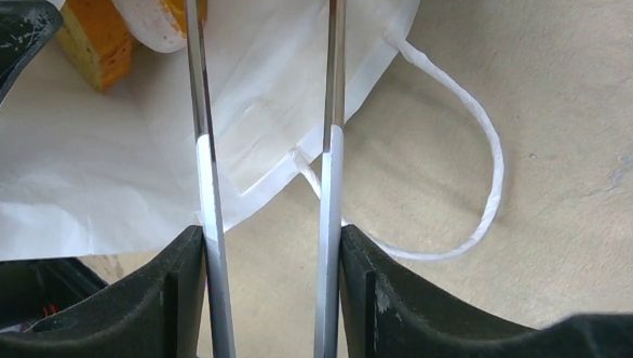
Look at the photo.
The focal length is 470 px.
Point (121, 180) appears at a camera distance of 0.24 m.
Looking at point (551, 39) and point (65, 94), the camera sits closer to point (551, 39).
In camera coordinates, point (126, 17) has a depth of 0.26 m.
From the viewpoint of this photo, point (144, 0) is 0.25 m away.
